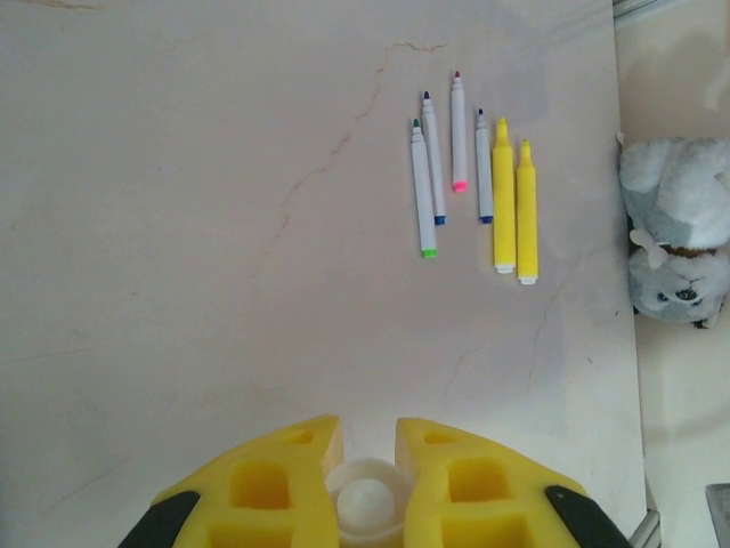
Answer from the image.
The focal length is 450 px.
Please report the distance between the lens and the spot at pixel (605, 501). I need it in metres. Roughly is fine.
0.49 m
Measure the straight-line distance from the spot at pixel (605, 501) to the spot at pixel (575, 105). I need it in metres. Roughly is fine.
0.43 m
What's the depth of the spot at pixel (627, 477) in this frame in metres? Roughly is fine.
0.55 m
How much distance separates the camera from the spot at pixel (63, 505) in metres? Roughly is fine.
0.15 m
Depth estimate for the spot at pixel (564, 155), please. I need it in metres. Roughly is fine.
0.46 m
Quick one: depth of the spot at pixel (595, 488) in metres? Roughly is fine.
0.47 m
Give the range difference of the spot at pixel (575, 105) relative to the spot at pixel (497, 481). I need it in metres. Roughly is fine.
0.42 m
